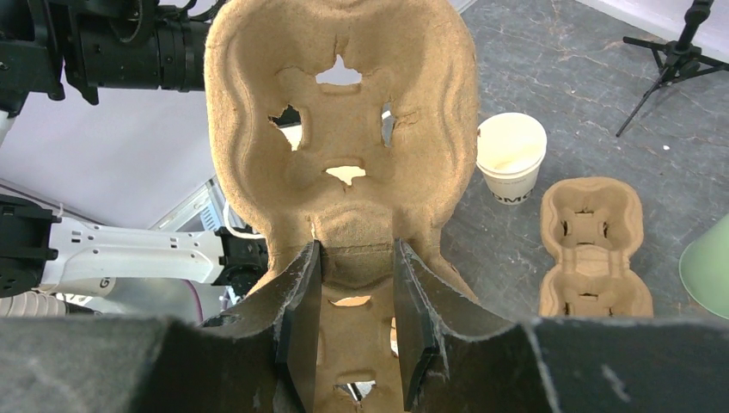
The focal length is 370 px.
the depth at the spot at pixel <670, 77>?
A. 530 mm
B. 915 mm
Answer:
A
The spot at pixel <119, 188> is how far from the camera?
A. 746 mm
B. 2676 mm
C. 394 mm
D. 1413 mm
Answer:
A
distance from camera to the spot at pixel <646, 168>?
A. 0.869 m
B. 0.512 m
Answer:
B
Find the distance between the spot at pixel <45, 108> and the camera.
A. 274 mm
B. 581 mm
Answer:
B
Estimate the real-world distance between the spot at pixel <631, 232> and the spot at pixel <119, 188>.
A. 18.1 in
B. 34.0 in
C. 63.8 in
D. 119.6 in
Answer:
B
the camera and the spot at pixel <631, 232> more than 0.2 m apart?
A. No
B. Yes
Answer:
B
